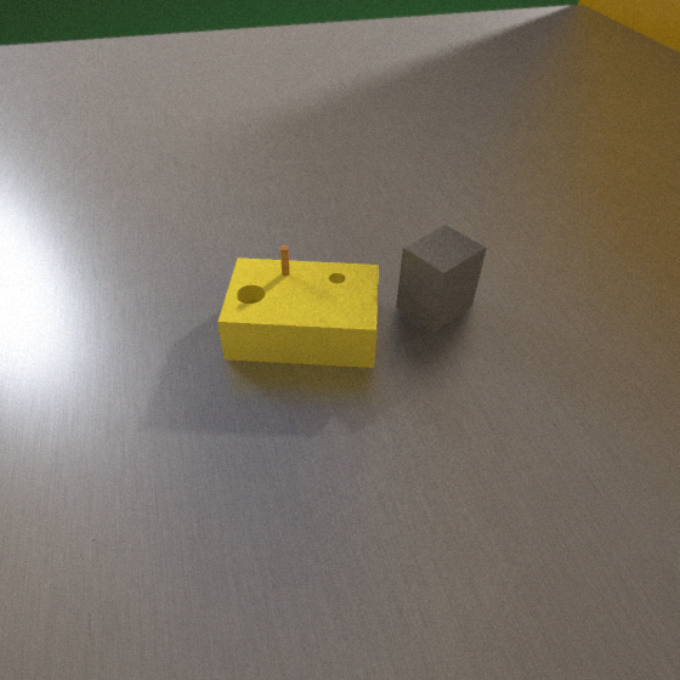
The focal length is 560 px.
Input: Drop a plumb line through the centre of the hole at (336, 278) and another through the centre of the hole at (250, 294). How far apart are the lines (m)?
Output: 0.06
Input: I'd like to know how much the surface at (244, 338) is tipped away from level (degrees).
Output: 90
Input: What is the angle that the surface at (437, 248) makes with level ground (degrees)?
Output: 0
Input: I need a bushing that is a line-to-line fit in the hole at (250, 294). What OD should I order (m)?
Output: 0.02
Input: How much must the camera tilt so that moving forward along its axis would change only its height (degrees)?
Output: 45
